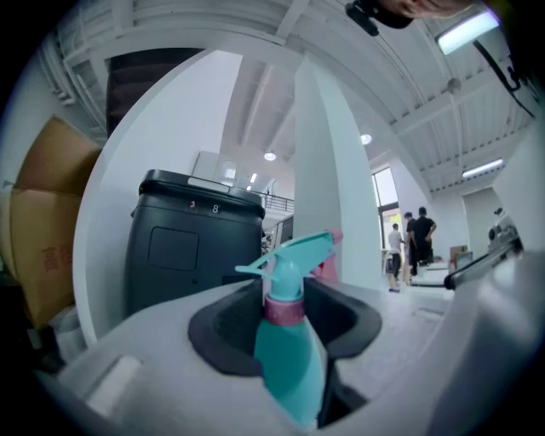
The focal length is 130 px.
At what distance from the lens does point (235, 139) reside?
15.736ft

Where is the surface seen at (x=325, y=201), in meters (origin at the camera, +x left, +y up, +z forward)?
(-0.138, 0.044, 0.353)

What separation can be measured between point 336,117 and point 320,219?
0.414 m

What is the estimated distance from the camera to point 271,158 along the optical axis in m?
5.681

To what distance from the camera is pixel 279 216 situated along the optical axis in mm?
5541

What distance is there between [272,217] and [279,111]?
4.072 m

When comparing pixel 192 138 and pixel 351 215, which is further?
pixel 192 138

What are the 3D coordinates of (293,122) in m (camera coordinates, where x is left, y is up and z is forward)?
(-0.588, 3.490, 4.088)

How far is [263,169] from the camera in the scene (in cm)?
644.4

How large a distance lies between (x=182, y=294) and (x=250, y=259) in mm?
270

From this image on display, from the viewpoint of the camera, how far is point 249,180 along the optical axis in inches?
242.30

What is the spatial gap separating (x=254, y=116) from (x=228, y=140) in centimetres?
155.0

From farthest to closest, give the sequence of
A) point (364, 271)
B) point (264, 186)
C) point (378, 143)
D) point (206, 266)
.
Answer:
point (264, 186)
point (378, 143)
point (206, 266)
point (364, 271)

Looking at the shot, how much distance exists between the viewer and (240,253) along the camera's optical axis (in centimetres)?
45.9

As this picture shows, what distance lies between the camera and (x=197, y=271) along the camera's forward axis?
0.367m

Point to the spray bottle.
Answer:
(289, 362)

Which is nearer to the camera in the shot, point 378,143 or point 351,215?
point 351,215

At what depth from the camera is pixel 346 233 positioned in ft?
0.944
